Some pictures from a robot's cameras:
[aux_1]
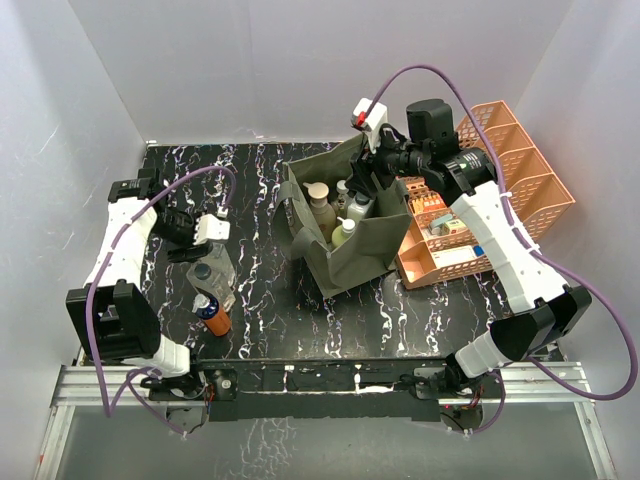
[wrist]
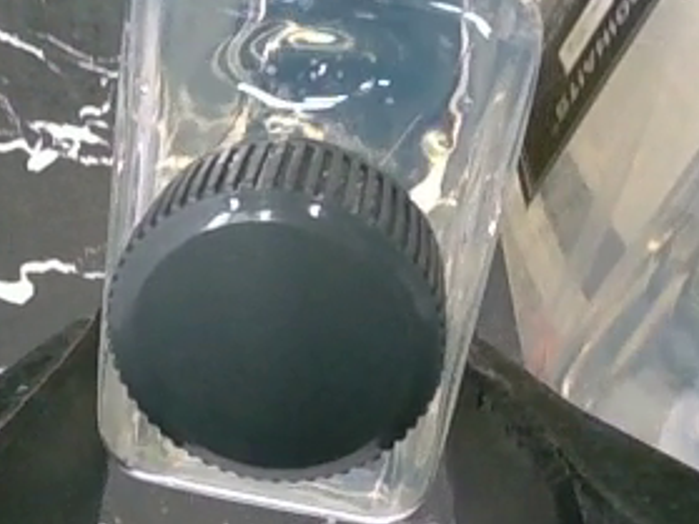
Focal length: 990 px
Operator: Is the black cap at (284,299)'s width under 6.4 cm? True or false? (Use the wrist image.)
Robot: True
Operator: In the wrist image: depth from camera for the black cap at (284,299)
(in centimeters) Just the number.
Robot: 9.6
